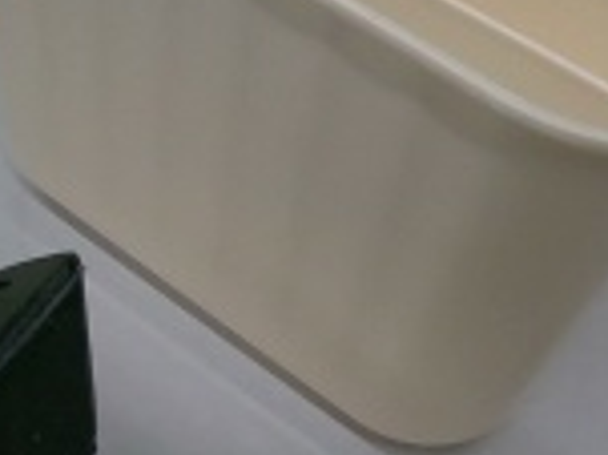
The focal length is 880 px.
**Question:** If I'm looking through this camera, how far away is the point at (6, 34) in inches?
**Answer:** 6.6

**Question:** Depth estimate for the point at (291, 420), please. (Unit: inches)
**Answer:** 6.9

**Question:** Please compute the straight-line distance between the point at (90, 452) and the point at (235, 384). (Unit: inches)
**Answer:** 3.2

**Question:** Is the point at (312, 352) nearer to the point the photo was taken from than the point at (90, 452)? (yes/no)
**Answer:** No

**Question:** How far apart, point to point, are the point at (6, 34) and the point at (219, 183) in inches?
**Answer:** 2.1

**Question:** For this image, determine the depth of the point at (219, 183). (Unit: inches)
**Answer:** 5.9

**Question:** Please report the distance between the lens and the point at (10, 175). (Unit: inches)
**Answer:** 8.1

